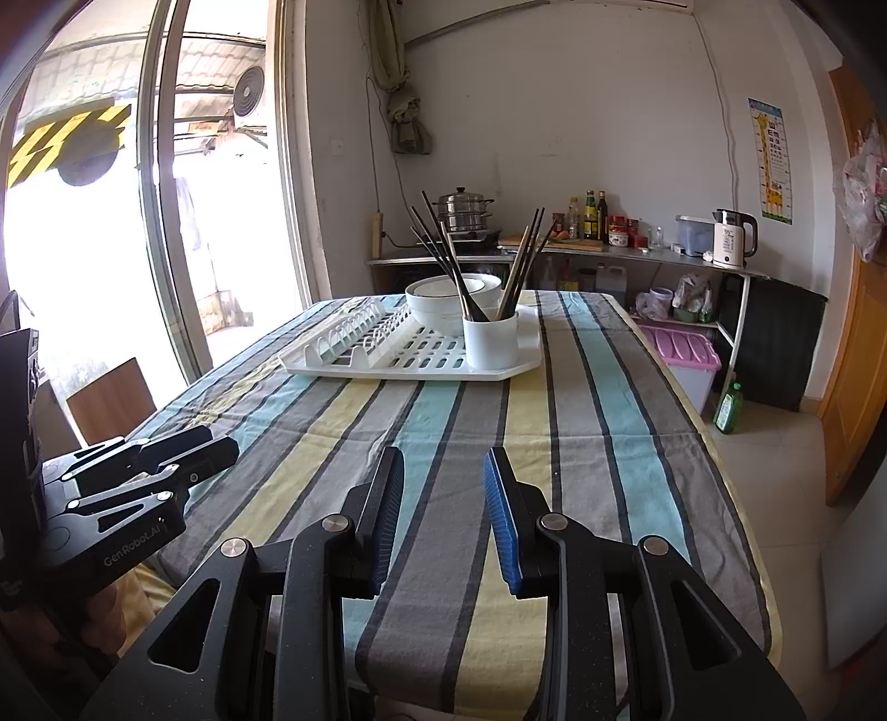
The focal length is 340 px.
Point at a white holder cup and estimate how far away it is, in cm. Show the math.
Location: (491, 344)
Opposite edges: (464, 344), (516, 340)
Size in the image = √((516 − 464)² + (344 − 340)²) = 52 px
Real size ≈ 6.2 cm
Depth = focal length × real size / size in the image = 340 × 6.2 / 52 = 40.5 cm
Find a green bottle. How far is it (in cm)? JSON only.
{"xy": [725, 421], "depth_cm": 111.5}
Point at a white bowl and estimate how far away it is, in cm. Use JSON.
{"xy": [432, 299], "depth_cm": 47.7}
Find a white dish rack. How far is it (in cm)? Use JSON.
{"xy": [380, 356], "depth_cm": 48.0}
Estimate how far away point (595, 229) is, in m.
1.452
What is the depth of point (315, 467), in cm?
29.3
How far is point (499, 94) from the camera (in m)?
1.349
